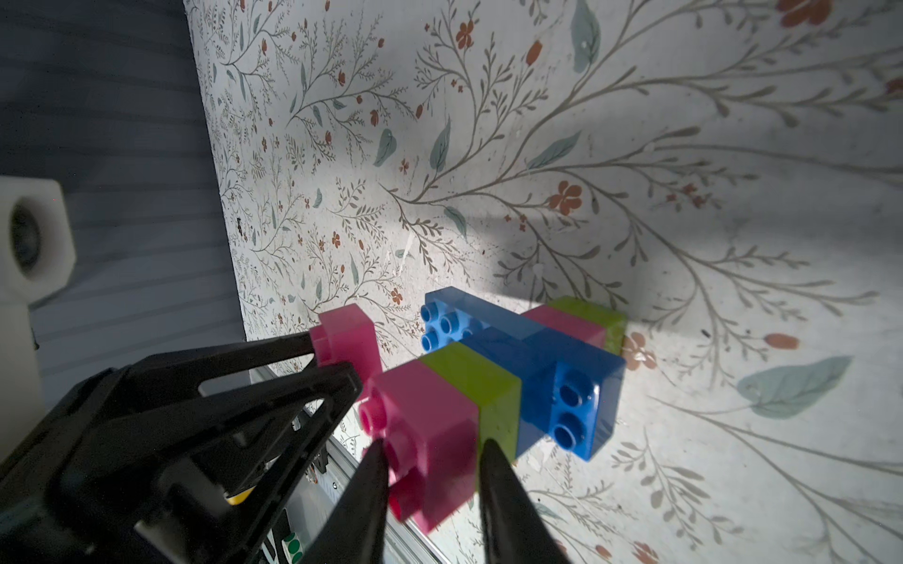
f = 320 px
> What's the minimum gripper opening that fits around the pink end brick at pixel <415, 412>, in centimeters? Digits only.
2.6
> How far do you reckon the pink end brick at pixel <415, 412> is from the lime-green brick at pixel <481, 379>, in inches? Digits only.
1.0
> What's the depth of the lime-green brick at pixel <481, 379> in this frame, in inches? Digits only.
4.0
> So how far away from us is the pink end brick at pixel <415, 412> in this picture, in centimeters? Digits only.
8.7
